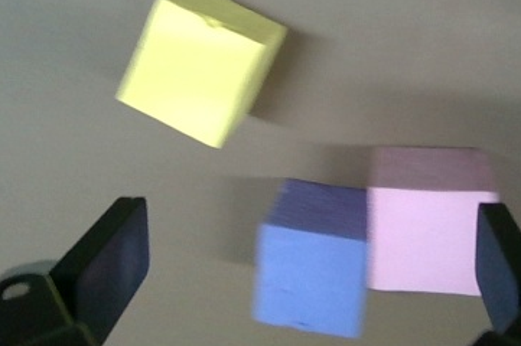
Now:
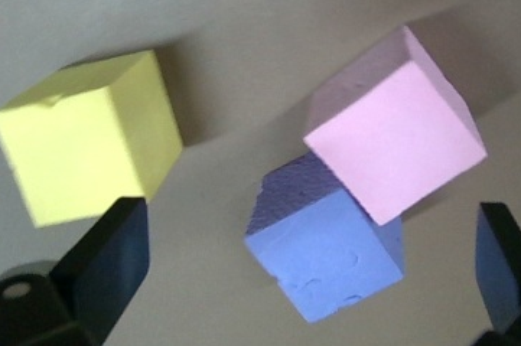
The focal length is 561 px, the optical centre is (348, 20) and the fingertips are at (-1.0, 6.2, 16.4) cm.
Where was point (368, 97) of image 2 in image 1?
[439, 194]
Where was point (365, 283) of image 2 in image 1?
[322, 321]
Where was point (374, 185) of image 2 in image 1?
[390, 257]
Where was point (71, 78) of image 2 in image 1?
[225, 9]
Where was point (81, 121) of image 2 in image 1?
[222, 54]
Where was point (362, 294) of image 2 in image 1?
[313, 328]
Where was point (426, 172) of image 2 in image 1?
[435, 276]
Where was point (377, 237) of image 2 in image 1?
[358, 294]
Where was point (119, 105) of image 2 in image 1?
[254, 62]
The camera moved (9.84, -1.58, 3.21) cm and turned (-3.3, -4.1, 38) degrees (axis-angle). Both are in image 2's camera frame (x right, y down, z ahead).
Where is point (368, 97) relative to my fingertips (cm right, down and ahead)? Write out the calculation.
In image 1: (439, 194)
Lens distortion: small
Corrected for the turn = (439, 194) rotated by (3.3, 4.1, -38) degrees = (555, 59)
Disparity in x = 555 - 368 = 187 px
Pixels from centre = 555 - 348 = 207 px
Depth = (focal length * move right - pixels from centre * move ahead) / disparity = (561 * 9.84 - 207 * 3.21) / 187 = (5520.24 - 664.47) / 187 = 4855.77 / 187 = 26.0 cm
Right of the camera = (x - centre x) * depth / focal length = (368 - 348) * 26.0 / 561 = 0.9 cm
Down from the camera = (y - centre y) * depth / focal length = (97 - 20) * 26.0 / 561 = 3.6 cm
Offset = (right, down, depth) - fingertips = (0.9, 3.6, 26.0) - (-1.0, 6.2, 16.4) = (1.9, -2.6, 9.6) cm
Would the fingertips close on that exact spot? no
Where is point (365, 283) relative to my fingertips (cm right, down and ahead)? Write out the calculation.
In image 1: (322, 321)
Lens distortion: small
Corrected for the turn = (322, 321) rotated by (3.3, 4.1, -38) degrees = (537, 227)
Disparity in x = 537 - 365 = 172 px
Pixels from centre = 537 - 348 = 189 px
Depth = (focal length * move right - pixels from centre * move ahead) / disparity = (561 * 9.84 - 189 * 3.21) / 172 = (5520.24 - 606.69) / 172 = 4913.55 / 172 = 28.6 cm
Right of the camera = (x - centre x) * depth / focal length = (365 - 348) * 28.6 / 561 = 0.9 cm
Down from the camera = (y - centre y) * depth / focal length = (283 - 20) * 28.6 / 561 = 13.4 cm
Offset = (right, down, depth) - fingertips = (0.9, 13.4, 28.6) - (-1.0, 6.2, 16.4) = (1.9, 7.2, 12.2) cm
Would the fingertips close on that exact spot? no
